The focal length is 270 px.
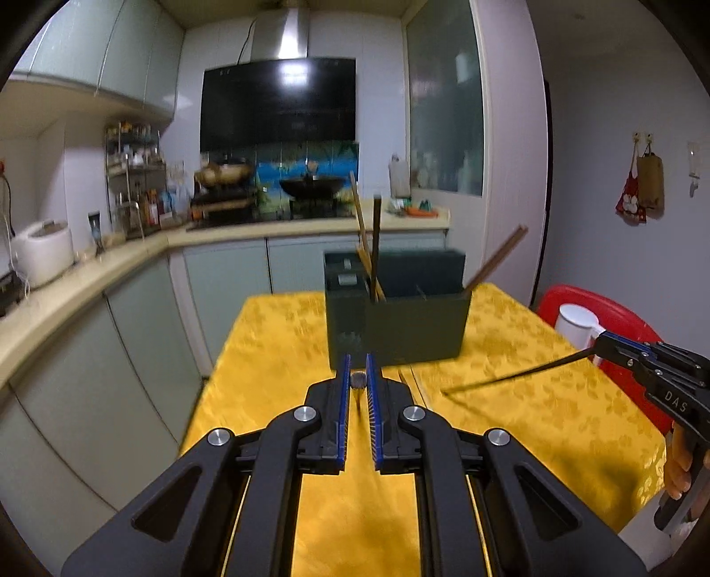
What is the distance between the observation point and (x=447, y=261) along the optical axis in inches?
15.39

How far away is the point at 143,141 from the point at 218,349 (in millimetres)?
1199

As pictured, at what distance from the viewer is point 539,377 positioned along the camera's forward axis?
352 mm

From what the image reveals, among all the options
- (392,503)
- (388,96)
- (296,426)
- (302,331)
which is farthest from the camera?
(388,96)

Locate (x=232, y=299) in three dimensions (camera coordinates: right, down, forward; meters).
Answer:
(-0.513, 0.021, 1.076)

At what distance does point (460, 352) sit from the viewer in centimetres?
43.4

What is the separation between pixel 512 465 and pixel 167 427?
1.131 m

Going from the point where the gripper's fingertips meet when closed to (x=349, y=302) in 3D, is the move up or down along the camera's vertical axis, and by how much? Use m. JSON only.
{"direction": "up", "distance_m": 0.025}

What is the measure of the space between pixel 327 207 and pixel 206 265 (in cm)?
65.9

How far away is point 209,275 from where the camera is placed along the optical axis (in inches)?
39.95

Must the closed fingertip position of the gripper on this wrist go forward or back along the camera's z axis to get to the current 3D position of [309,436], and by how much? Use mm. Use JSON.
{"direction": "back", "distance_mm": 61}

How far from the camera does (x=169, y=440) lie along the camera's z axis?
2.471ft

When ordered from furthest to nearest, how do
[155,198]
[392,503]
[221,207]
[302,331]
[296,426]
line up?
1. [155,198]
2. [221,207]
3. [302,331]
4. [392,503]
5. [296,426]

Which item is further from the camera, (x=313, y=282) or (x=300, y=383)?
(x=313, y=282)

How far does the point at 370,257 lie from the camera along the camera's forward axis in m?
0.311

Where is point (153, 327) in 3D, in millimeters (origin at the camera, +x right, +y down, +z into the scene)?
(-736, 120, 800)

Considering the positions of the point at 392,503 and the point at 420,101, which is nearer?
the point at 392,503

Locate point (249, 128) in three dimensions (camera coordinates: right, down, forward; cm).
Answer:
(-54.6, -86.6, 115.9)

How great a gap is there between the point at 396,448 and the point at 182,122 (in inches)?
71.97

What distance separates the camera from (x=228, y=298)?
1.071 m

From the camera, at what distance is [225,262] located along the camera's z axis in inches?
39.72

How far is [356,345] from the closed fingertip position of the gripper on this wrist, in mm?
252

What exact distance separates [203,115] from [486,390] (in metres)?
1.643

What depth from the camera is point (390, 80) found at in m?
1.273

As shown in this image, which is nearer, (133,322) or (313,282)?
(133,322)

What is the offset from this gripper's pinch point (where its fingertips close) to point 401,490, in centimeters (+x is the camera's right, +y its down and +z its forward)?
(4.7, 15.9, 8.7)

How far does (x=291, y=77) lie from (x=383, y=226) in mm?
981
